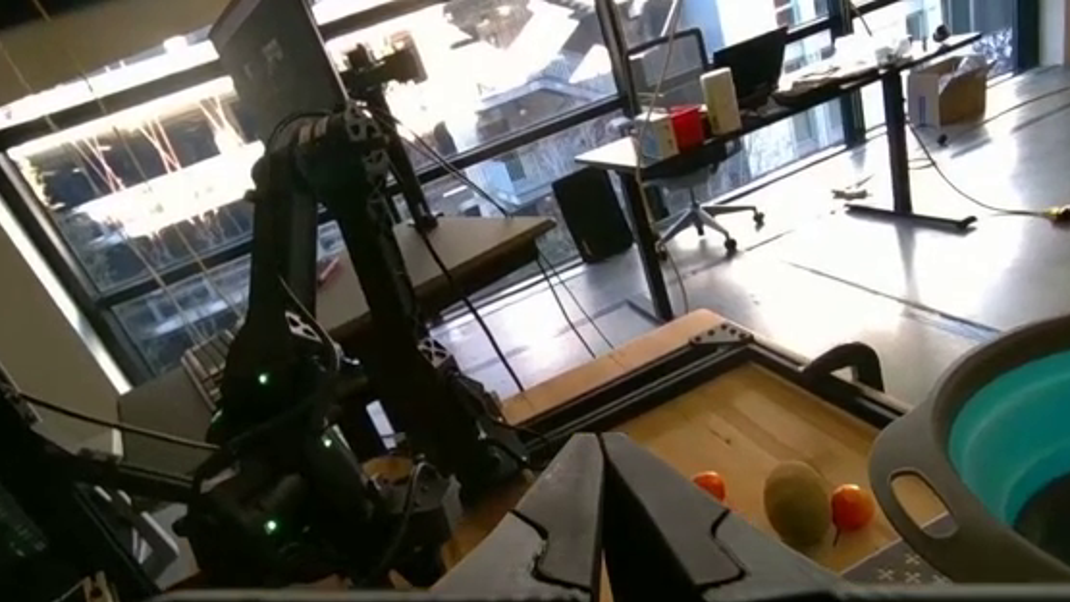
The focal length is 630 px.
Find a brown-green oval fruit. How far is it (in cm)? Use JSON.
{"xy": [795, 491], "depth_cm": 49.8}
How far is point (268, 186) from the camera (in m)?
0.505
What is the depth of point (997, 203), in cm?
291.7
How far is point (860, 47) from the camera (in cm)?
281.9
